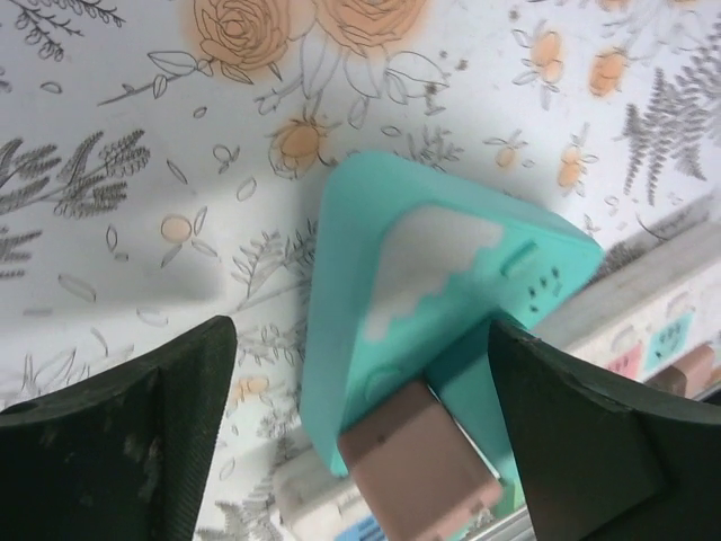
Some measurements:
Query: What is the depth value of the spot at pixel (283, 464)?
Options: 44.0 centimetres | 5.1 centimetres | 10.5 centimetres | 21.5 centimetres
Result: 21.5 centimetres
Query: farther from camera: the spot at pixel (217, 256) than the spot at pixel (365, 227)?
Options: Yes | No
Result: Yes
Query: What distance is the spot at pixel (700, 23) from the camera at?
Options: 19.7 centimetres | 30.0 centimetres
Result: 19.7 centimetres
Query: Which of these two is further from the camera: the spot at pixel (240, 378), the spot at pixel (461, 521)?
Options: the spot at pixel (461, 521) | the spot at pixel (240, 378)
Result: the spot at pixel (240, 378)
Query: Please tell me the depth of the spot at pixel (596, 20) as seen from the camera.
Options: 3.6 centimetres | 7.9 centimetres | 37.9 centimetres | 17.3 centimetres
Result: 17.3 centimetres
